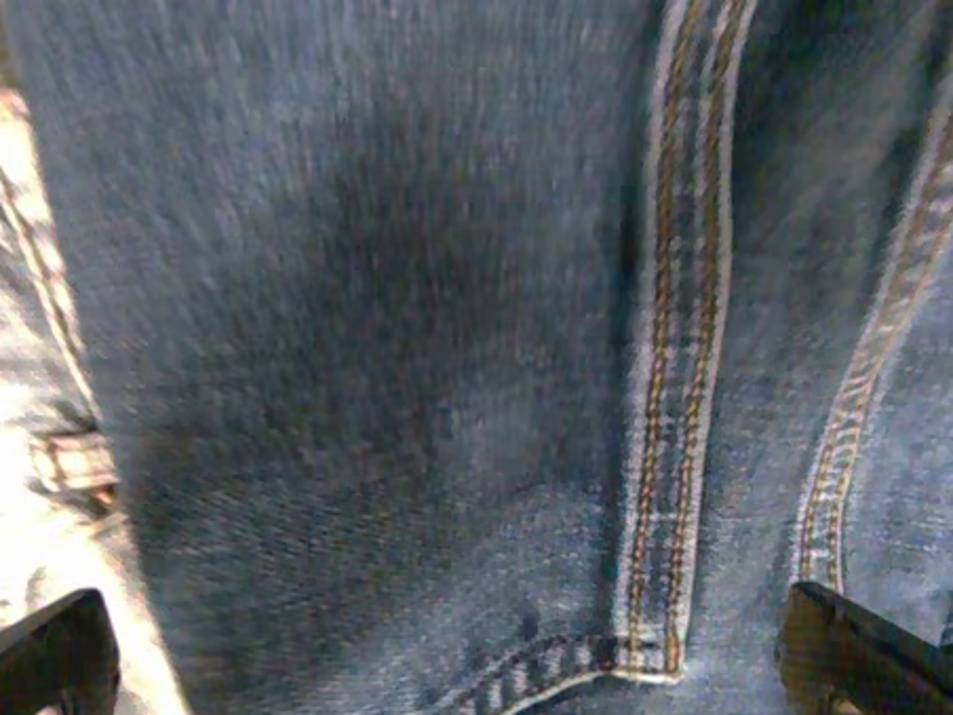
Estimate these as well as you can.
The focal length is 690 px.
**Question:** Which way and how far, on each of its three axes, should the hand travel to reach the jeans at (599,298)?
**Answer:** 26 millimetres right, 33 millimetres up, 41 millimetres forward

